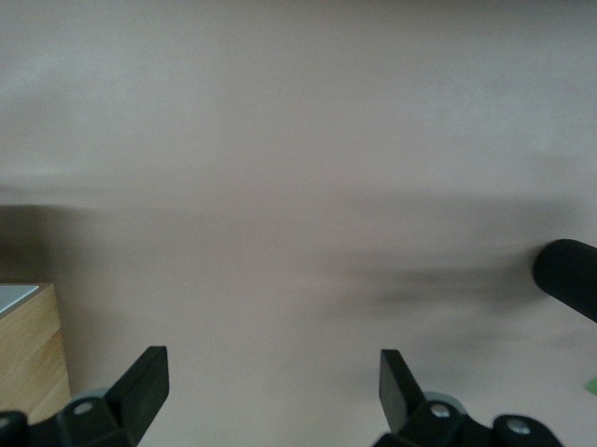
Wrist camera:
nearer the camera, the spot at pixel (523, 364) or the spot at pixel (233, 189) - the spot at pixel (233, 189)
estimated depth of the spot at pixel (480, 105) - 526 mm
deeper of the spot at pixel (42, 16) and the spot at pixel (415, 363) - the spot at pixel (415, 363)
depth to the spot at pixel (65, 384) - 588 mm
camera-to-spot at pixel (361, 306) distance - 596 mm
